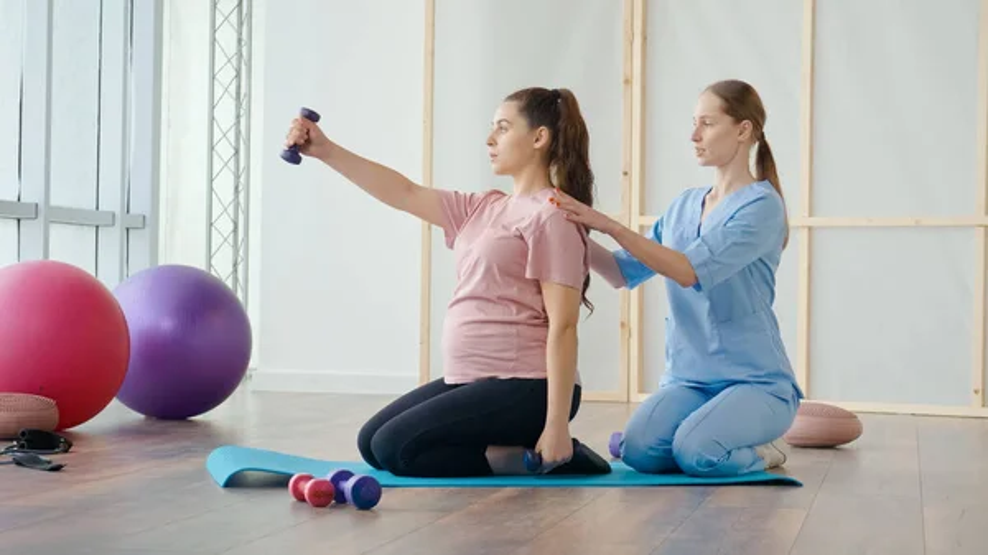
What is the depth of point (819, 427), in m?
4.172
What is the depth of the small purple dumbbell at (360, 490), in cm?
272.1
